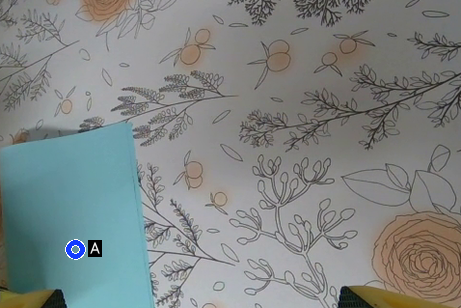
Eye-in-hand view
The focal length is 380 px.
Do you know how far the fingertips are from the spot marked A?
15.0 cm
